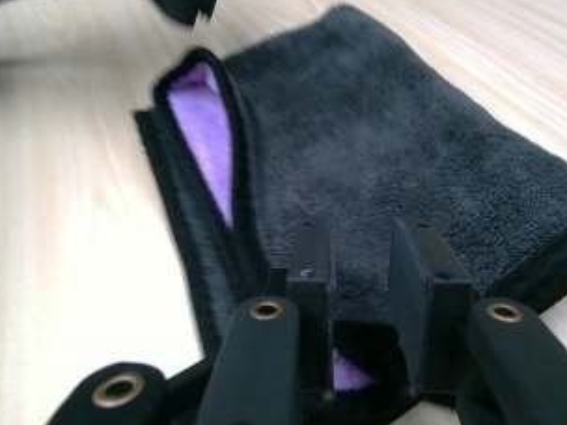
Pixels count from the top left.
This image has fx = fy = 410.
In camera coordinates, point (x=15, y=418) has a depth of 6.2 inches.
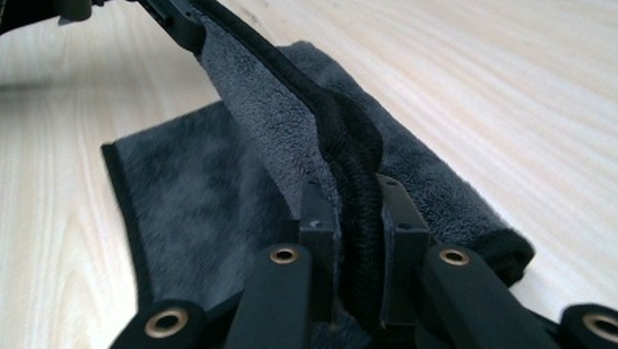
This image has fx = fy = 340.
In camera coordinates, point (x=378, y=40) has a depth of 11.7 inches.
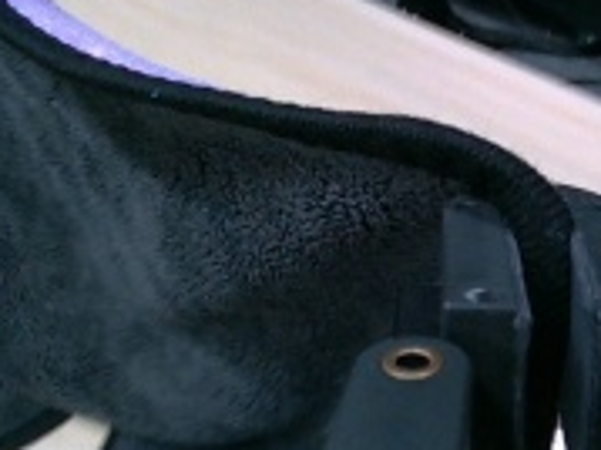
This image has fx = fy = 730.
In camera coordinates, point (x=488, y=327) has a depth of 2.8 inches.
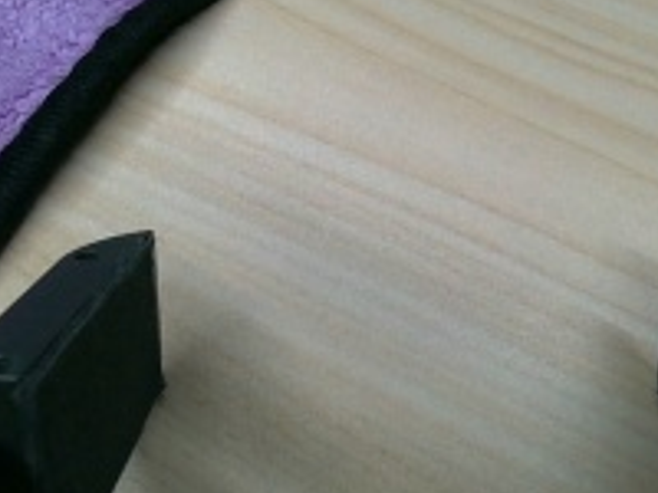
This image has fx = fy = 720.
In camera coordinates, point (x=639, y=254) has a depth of 4.5 inches.
